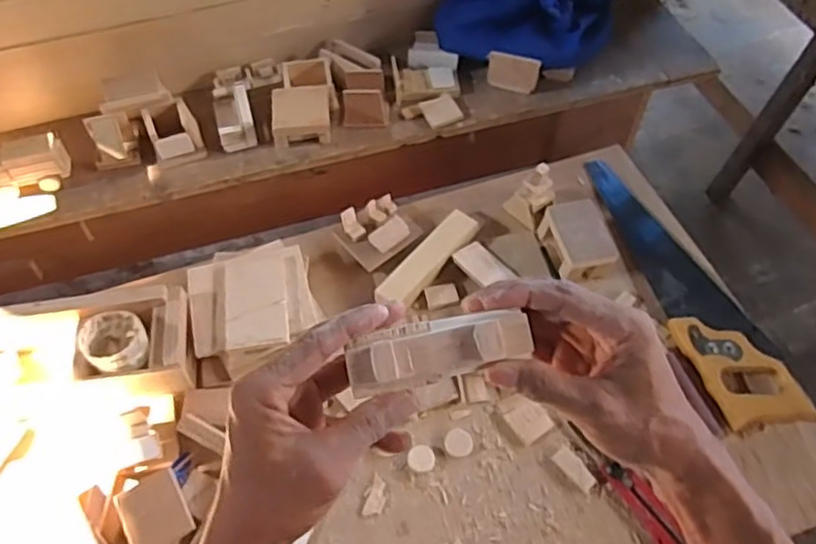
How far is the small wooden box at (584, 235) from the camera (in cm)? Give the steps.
Edge pixels: (557, 202), (598, 277)
True size ≈ 10.9 cm
Apparent size = sqrt((598 - 557)^2 + (277 - 202)^2) = 85 px
Focal length ≈ 660 px
Distance = focal length * true size / apparent size = 660 * 10.9 / 85 = 84.6 cm
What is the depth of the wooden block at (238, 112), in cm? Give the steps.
Edge pixels: (229, 85), (243, 151)
True size ≈ 10.1 cm
Apparent size = sqrt((243 - 229)^2 + (151 - 85)^2) = 67 px
Distance = focal length * true size / apparent size = 660 * 10.1 / 67 = 99.5 cm
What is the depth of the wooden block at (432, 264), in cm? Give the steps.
Edge pixels: (467, 213), (381, 303)
True size ≈ 16.1 cm
Apparent size = sqrt((467 - 381)^2 + (303 - 213)^2) = 124 px
Distance = focal length * true size / apparent size = 660 * 16.1 / 124 = 85.7 cm
